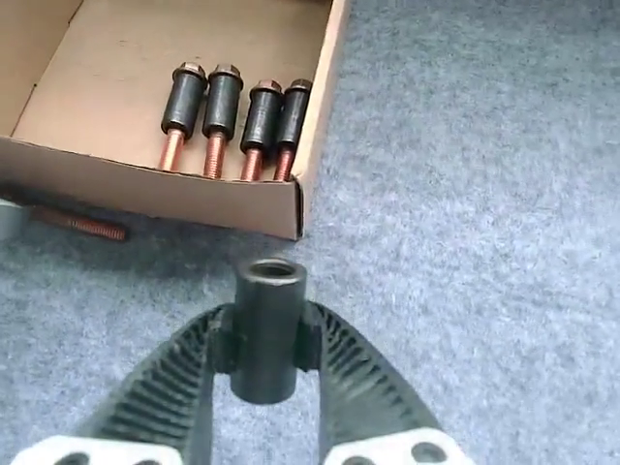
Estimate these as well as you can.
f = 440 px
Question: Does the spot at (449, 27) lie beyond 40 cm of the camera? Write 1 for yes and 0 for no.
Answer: 0

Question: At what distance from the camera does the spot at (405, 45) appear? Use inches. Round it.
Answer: Approximately 11 in.

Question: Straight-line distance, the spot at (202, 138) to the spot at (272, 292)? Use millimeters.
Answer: Approximately 170 mm.

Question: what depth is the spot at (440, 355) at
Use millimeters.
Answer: Approximately 210 mm.

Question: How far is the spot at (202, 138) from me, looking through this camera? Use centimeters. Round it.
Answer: Approximately 26 cm.

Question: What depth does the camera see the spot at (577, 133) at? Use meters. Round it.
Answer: Approximately 0.26 m.

